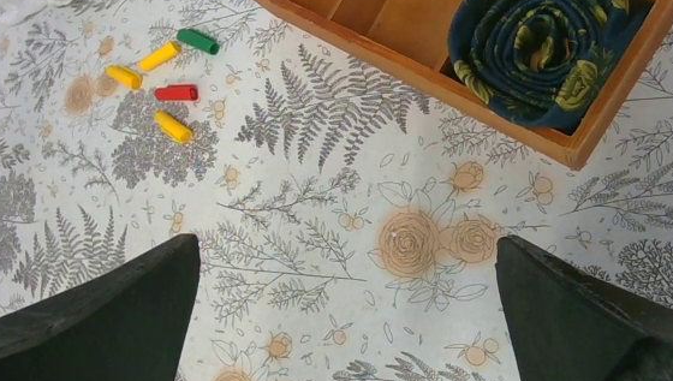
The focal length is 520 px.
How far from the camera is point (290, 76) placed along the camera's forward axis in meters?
0.396

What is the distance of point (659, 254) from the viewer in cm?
26.8

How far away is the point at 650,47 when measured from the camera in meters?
0.254

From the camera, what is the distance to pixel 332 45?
1.244 ft

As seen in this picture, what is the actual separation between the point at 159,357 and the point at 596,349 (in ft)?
0.298

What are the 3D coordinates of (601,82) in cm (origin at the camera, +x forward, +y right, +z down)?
(24.1, 12.5, -5.1)

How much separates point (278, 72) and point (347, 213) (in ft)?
0.417

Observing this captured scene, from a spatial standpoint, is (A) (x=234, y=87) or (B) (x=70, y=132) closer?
(A) (x=234, y=87)

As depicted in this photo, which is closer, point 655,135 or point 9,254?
point 655,135

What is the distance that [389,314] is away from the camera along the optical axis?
1.088ft

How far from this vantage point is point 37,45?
55.4 centimetres

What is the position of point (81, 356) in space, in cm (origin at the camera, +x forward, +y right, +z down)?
(8.6, -4.1, 2.7)

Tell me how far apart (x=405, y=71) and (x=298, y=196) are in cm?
12.3

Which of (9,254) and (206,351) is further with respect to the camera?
(9,254)

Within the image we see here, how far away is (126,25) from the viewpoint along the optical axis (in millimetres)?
493

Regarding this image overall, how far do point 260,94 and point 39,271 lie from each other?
0.281 m

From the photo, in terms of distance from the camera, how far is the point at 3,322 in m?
0.086

